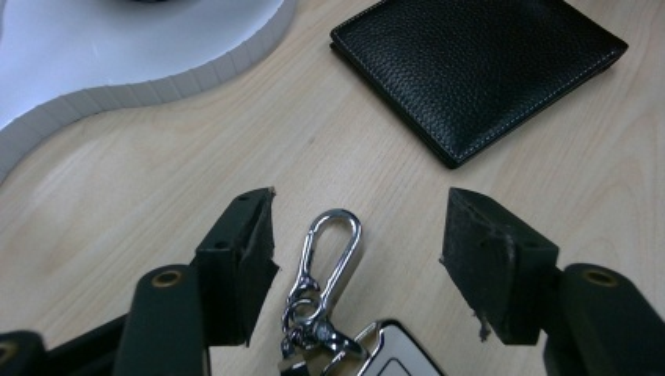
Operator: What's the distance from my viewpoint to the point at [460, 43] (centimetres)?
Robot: 16.8 cm.
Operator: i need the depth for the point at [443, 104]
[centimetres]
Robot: 15.3 cm.
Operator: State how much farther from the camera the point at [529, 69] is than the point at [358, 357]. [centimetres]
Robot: 5.5 cm.
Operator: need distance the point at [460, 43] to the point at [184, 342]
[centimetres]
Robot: 17.3 cm.
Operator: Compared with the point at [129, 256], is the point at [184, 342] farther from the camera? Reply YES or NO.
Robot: NO.
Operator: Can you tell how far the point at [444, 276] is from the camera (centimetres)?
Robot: 13.0 cm.
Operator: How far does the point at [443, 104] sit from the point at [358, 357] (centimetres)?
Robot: 11.1 cm.
